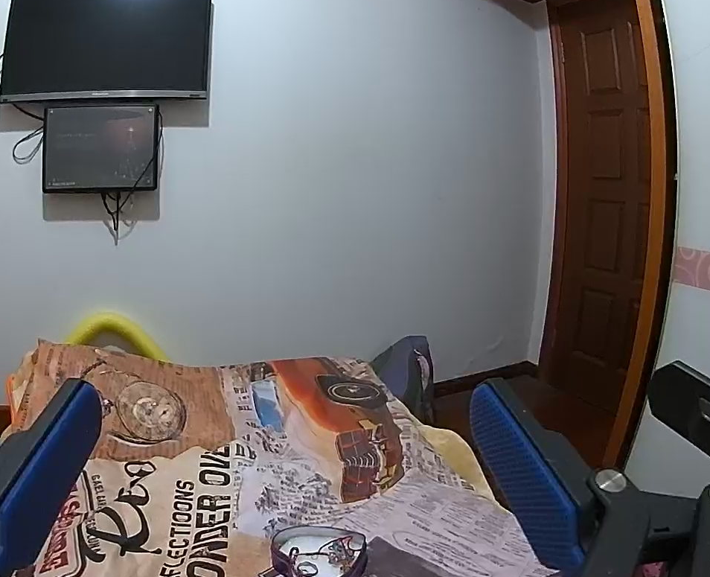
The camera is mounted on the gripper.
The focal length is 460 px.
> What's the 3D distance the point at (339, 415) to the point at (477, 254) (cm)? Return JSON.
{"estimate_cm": 144}
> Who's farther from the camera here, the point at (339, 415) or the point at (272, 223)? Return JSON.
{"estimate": "point at (272, 223)"}
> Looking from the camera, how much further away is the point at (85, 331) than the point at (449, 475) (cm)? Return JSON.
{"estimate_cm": 71}
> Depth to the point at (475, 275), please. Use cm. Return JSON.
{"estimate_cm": 213}
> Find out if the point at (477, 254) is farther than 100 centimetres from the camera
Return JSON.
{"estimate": true}
